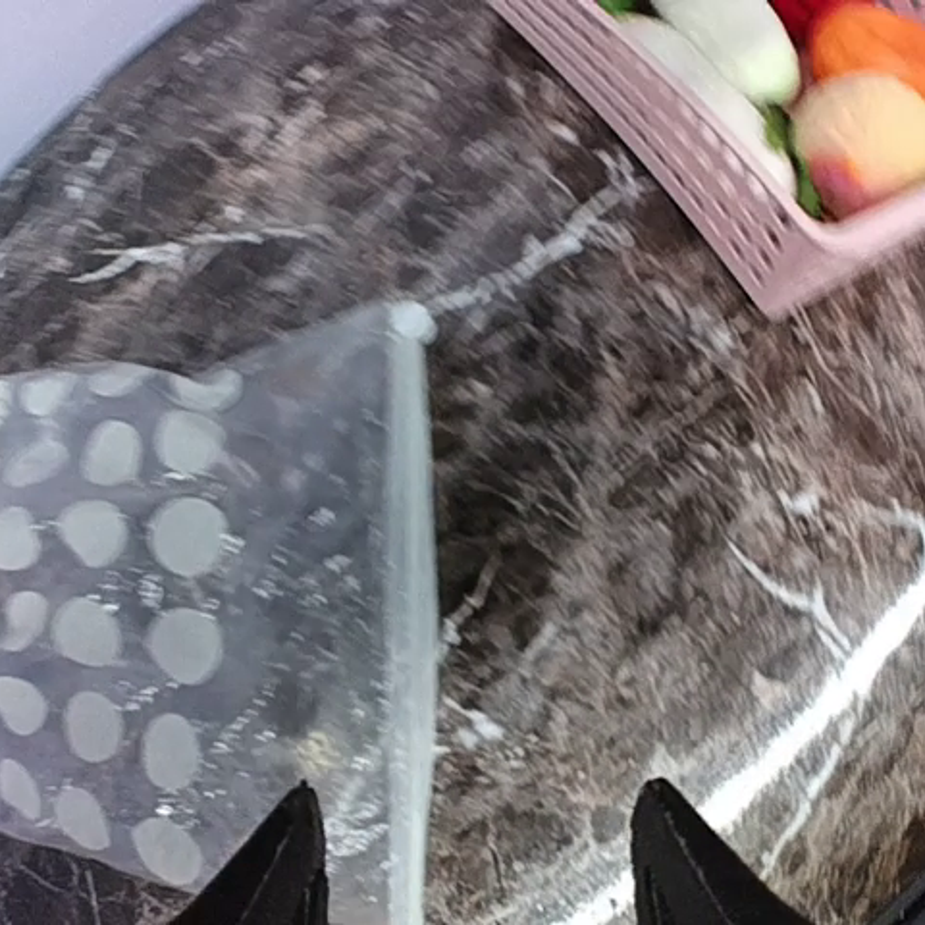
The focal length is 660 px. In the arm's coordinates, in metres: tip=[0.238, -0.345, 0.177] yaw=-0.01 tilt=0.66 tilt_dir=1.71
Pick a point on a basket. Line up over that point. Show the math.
Basket: at (754, 212)
Spot straight below the gripper: (527, 696)
Error right in the picture ≈ 0.097 m
Error up in the picture ≈ 0.174 m
Picture right, in the arm's axes = (cos(yaw), sin(yaw)) = (cos(-0.01), sin(-0.01)) = (1.000, -0.010)
Picture up, in the arm's axes = (-sin(yaw), cos(yaw)) = (0.010, 1.000)
Move = error right × picture right + error up × picture up = 0.097 × (1.000, -0.010) + 0.174 × (0.010, 1.000) = (0.099, 0.173) m
Target = tip + move = (0.238, -0.345) + (0.099, 0.173) = (0.337, -0.172) m
Length of the move = √(0.099² + 0.173²) = 0.199 m
Lined up already (within 0.02 m)? 0.199 ≥ 0.02, so no
